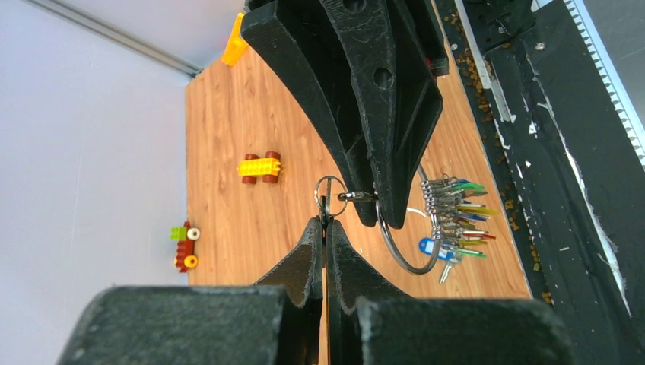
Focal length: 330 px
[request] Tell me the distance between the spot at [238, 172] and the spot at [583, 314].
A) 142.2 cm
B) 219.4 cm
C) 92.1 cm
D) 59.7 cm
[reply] D)
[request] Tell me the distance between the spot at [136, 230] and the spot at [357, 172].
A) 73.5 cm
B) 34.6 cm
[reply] A)
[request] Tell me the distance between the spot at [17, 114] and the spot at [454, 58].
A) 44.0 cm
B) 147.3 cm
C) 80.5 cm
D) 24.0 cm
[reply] C)
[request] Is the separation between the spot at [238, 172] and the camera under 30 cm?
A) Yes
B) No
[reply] B)
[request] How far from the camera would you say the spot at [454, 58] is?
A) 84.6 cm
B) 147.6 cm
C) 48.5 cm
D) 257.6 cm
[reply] C)
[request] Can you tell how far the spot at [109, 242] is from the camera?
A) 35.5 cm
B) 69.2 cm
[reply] B)
